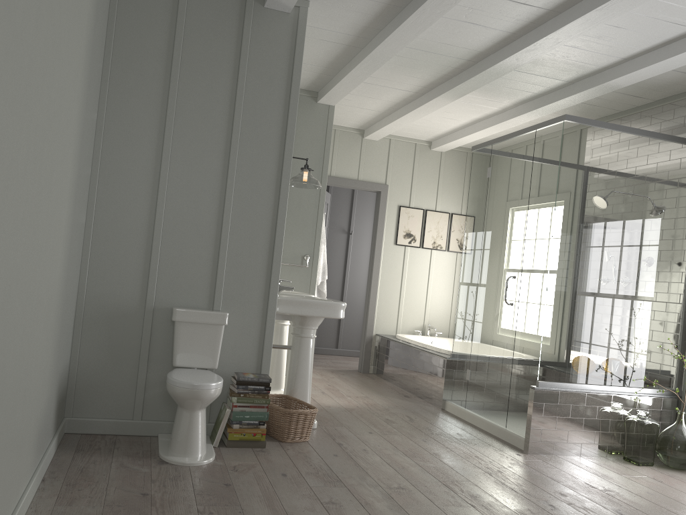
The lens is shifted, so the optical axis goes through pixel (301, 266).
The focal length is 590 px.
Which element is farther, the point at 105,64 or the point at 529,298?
the point at 529,298

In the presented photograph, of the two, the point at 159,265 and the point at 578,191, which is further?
the point at 578,191

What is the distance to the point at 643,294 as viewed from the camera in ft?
14.2

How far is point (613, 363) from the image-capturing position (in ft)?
14.0

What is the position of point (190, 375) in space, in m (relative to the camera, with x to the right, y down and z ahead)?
(-0.62, 0.60, 3.30)

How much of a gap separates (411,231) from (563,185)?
2.88 m

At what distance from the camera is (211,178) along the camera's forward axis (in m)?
3.62

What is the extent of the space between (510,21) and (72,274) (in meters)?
3.04

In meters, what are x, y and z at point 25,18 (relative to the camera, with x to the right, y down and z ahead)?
(-0.73, -0.65, 1.56)

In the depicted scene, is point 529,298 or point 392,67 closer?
point 529,298

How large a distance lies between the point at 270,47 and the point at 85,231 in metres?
1.60

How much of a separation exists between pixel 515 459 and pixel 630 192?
2.08 meters

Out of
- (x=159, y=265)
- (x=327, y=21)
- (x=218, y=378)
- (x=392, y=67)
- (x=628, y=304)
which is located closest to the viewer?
(x=218, y=378)

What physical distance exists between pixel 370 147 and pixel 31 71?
543cm

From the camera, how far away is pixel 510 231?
4604mm

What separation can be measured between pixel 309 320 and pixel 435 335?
331 centimetres

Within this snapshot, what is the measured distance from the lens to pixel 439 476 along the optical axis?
3367 millimetres

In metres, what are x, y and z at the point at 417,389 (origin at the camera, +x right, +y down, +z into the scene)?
(1.12, 1.19, 5.72)

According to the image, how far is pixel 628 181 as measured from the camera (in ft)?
14.0

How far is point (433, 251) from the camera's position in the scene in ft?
23.1

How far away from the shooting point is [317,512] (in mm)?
2668

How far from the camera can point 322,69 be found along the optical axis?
16.3ft

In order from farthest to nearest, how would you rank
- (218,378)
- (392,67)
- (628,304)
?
1. (392,67)
2. (628,304)
3. (218,378)
